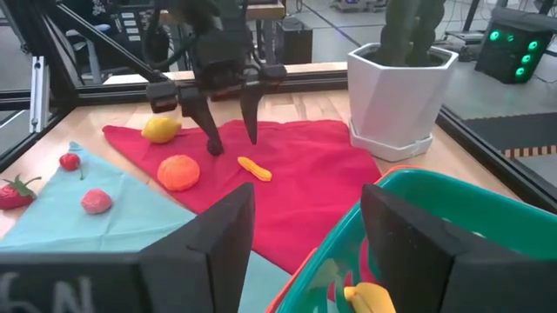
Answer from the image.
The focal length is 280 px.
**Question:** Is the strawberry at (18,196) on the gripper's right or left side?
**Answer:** left

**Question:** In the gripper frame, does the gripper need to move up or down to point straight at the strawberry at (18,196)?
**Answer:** down

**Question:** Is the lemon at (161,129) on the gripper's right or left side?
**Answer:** left

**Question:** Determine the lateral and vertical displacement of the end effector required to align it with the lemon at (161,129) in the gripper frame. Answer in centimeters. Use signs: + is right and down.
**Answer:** (-19.8, 6.6)

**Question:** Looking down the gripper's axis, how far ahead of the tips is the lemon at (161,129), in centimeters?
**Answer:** 34.4

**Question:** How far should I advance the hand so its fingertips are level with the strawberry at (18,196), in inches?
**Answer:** 8.4

